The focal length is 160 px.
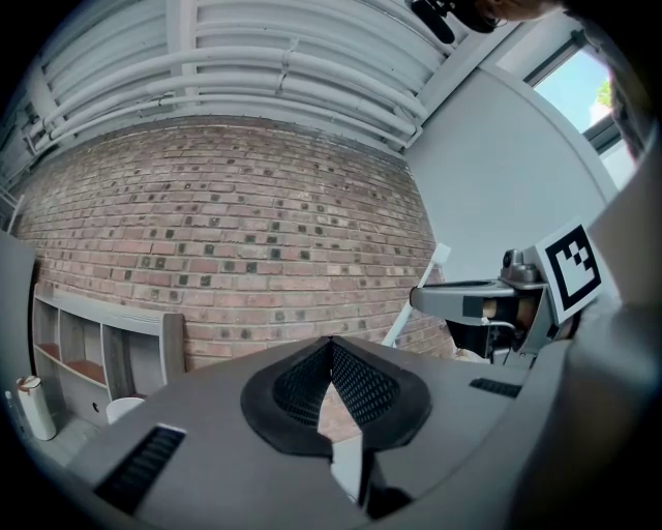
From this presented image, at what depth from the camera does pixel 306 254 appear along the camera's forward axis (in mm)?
623

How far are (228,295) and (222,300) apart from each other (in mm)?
25

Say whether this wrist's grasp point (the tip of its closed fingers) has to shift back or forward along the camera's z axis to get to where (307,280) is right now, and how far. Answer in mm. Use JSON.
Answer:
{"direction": "forward", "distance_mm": 485}

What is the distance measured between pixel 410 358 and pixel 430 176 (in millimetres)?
1434

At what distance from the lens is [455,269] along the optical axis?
2.858 ft

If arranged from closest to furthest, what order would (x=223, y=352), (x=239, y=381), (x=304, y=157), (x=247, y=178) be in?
(x=239, y=381) < (x=223, y=352) < (x=247, y=178) < (x=304, y=157)

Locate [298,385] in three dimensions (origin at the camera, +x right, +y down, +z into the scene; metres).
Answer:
(-0.016, 0.060, 0.065)

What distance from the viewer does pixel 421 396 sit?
0.136 ft

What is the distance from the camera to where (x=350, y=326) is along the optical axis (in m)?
0.604

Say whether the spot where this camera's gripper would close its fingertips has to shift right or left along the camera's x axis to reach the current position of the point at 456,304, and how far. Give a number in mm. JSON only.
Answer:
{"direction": "right", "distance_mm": 107}

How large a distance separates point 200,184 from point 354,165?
2.859 feet

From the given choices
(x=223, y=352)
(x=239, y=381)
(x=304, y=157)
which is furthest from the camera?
(x=304, y=157)

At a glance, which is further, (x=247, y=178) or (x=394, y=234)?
(x=394, y=234)

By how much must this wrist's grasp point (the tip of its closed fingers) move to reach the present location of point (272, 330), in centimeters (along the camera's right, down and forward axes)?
(-20.6, 17.8, 38.8)

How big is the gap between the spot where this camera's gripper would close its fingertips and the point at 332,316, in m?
0.503

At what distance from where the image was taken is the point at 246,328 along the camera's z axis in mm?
468

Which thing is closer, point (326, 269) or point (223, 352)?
point (223, 352)

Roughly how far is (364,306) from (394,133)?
1306 mm

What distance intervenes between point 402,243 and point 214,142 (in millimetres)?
1203

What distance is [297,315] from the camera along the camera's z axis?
0.543m

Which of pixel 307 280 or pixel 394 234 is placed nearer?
pixel 307 280

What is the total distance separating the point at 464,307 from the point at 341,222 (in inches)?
26.33

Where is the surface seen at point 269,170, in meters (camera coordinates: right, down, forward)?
(-0.296, -0.456, 0.671)

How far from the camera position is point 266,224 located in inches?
23.37

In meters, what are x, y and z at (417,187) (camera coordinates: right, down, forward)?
(0.731, -0.637, 1.143)

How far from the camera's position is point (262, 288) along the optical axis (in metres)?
0.525

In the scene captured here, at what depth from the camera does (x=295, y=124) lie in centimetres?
85.1
